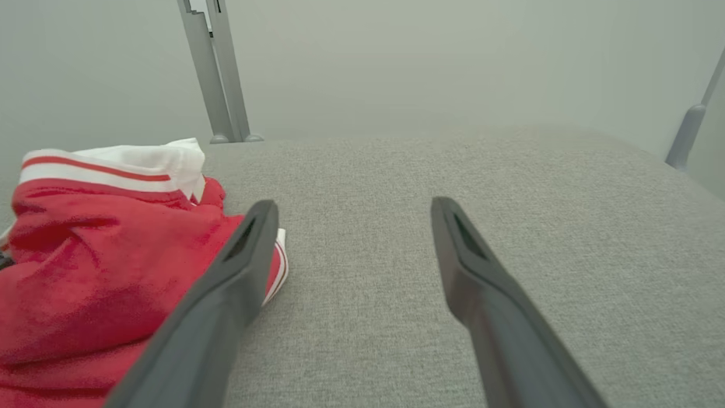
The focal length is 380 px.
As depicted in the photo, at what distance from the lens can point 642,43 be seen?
73.6 centimetres

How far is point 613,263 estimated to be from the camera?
275mm

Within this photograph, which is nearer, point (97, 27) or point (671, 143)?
point (97, 27)

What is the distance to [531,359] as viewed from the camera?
6.7 centimetres

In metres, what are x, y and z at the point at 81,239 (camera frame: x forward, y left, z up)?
(0.164, 0.126, -0.016)

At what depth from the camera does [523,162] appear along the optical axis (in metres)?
0.389

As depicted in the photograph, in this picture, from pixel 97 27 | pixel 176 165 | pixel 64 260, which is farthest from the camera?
pixel 97 27

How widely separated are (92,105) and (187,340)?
822mm

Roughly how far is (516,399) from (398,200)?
0.269 metres

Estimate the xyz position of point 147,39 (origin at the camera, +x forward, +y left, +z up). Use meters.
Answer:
(0.638, 0.380, 0.292)

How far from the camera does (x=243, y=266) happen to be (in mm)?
85

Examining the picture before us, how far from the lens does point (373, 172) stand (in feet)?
1.209

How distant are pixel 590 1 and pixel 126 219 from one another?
0.816 meters

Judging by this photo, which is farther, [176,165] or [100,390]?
[176,165]

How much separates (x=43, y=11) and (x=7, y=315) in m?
0.695

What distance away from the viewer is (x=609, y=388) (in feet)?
0.672

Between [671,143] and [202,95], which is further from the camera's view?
[671,143]

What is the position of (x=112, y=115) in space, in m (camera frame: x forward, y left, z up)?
(0.709, 0.488, 0.172)

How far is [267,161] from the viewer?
15.46 inches

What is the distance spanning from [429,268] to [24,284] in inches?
8.66

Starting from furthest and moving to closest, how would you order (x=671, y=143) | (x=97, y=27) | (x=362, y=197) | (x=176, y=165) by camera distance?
(x=671, y=143), (x=97, y=27), (x=362, y=197), (x=176, y=165)

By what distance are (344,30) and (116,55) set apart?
1.359ft

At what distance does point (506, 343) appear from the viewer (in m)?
0.071
